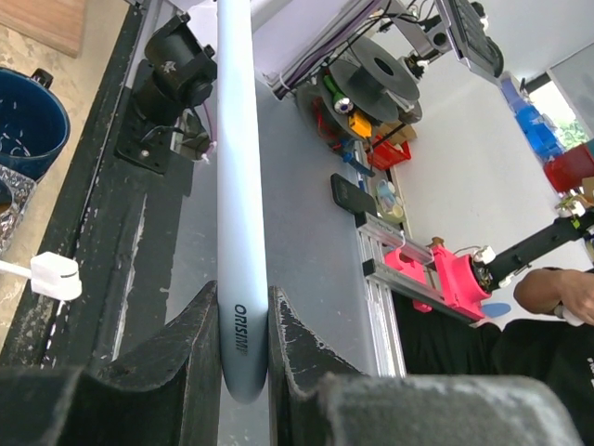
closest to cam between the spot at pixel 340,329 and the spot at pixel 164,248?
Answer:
The spot at pixel 164,248.
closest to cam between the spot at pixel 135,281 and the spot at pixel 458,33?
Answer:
The spot at pixel 135,281.
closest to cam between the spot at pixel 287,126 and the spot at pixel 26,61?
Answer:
The spot at pixel 26,61.
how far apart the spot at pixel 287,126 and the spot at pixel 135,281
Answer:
495 mm.
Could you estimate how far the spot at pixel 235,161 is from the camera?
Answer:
110 mm.
